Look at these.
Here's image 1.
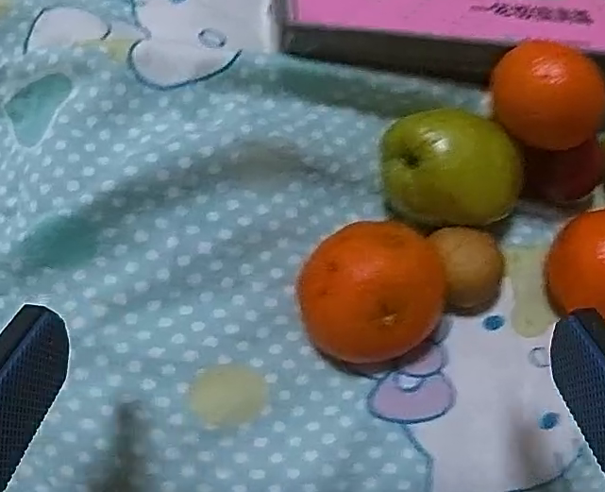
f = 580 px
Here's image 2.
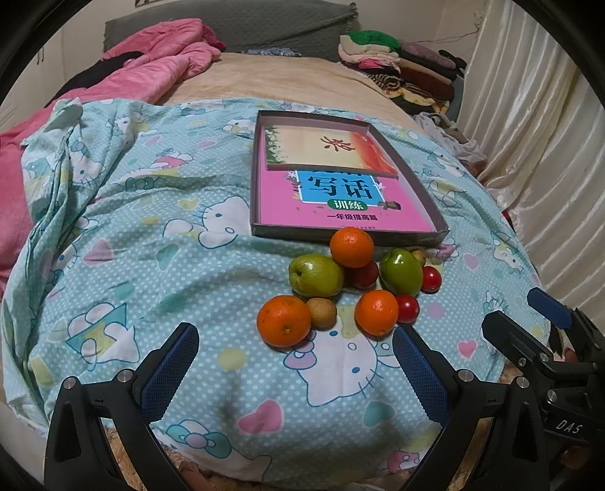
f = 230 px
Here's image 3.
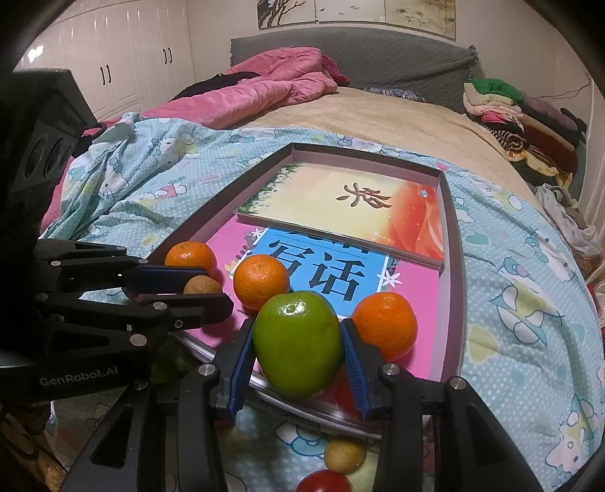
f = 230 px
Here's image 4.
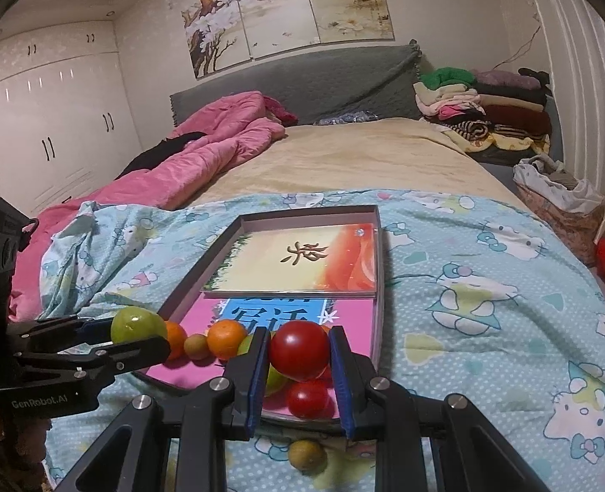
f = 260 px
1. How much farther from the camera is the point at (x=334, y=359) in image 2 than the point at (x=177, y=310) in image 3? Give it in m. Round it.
0.07
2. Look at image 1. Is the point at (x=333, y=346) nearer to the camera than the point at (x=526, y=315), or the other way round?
point at (x=333, y=346)
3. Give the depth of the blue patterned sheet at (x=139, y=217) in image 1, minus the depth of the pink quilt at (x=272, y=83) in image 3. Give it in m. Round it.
-0.50
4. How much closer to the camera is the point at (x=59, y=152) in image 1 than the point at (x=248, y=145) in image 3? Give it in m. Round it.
0.21
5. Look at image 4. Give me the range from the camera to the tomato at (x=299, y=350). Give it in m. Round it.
0.10
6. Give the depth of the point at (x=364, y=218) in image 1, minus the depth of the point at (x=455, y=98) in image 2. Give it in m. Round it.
-0.98
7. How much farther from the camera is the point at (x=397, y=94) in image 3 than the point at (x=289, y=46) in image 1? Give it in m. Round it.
0.99
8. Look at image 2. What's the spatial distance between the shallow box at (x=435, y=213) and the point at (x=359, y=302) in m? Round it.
0.17
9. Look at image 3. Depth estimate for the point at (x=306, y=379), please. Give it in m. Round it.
0.09
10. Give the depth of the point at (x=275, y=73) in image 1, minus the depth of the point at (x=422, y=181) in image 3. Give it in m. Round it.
-0.08
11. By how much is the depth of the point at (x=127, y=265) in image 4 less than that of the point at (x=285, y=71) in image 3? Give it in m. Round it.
0.66
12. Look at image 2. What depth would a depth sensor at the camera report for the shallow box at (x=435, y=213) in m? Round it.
0.26
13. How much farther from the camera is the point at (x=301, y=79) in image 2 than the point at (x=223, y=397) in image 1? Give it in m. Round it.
0.54
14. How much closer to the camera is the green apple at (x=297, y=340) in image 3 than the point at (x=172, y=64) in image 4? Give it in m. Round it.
1.77
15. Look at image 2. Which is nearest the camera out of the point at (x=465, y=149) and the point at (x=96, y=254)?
point at (x=96, y=254)
